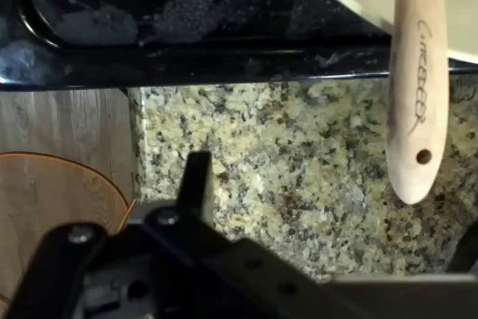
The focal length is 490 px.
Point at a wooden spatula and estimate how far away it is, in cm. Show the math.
Location: (418, 48)
Opposite edges: (392, 41), (448, 42)
Span in the image = √((448 - 392)² + (42 - 41)²) = 56 px
Real span ≈ 2.0 cm
Depth = focal length · real span / span in the image = 490 · 2.0 / 56 = 17.5 cm
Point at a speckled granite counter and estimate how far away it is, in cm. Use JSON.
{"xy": [294, 169], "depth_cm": 34.2}
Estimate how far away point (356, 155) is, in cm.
34.6
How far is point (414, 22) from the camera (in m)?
0.179
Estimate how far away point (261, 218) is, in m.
0.349
